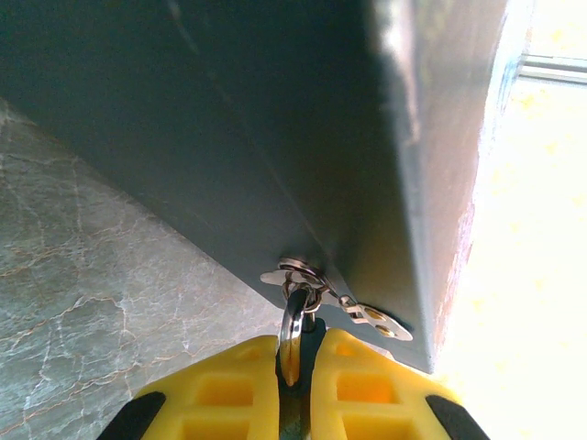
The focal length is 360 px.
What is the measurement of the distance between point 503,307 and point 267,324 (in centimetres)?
49.8

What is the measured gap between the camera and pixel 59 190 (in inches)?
3.88

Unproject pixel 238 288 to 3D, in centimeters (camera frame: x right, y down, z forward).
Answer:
(-2.6, 3.4, 18.2)

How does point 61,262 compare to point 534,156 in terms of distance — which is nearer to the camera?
point 61,262

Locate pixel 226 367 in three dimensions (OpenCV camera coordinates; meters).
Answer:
(-0.013, 0.030, 0.073)

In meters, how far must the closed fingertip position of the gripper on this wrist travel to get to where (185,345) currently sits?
0.091

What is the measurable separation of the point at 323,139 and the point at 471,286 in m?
0.632

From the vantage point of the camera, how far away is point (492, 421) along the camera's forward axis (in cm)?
53.5

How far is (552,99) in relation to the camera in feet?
1.984

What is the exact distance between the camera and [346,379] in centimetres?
7.1

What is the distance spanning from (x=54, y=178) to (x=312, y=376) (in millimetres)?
84

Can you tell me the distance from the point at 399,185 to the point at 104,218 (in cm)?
9.6

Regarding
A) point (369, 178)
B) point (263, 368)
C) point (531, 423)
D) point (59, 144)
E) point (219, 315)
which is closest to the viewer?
point (369, 178)

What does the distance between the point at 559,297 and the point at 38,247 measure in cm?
65.1

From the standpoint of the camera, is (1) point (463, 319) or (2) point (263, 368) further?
(1) point (463, 319)

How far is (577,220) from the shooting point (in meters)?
0.547

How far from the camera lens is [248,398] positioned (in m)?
0.071

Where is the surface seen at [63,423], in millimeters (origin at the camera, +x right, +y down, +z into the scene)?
(-81, 73, 129)

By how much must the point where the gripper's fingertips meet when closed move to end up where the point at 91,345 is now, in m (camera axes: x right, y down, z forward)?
(-0.071, 0.009, 0.032)

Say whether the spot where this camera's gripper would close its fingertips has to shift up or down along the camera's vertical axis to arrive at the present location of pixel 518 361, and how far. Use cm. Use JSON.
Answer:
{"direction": "down", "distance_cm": 17.7}

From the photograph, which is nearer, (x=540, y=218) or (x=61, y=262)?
(x=61, y=262)

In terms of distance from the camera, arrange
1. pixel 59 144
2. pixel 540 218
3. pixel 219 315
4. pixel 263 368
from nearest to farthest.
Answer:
1. pixel 263 368
2. pixel 59 144
3. pixel 219 315
4. pixel 540 218

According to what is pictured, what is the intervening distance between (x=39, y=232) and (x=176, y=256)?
5.1 cm

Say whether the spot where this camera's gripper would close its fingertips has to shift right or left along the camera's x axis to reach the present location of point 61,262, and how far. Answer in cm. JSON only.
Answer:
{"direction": "left", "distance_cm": 6.9}

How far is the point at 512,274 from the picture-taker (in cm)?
57.0

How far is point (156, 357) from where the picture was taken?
154mm

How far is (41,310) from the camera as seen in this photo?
0.351ft
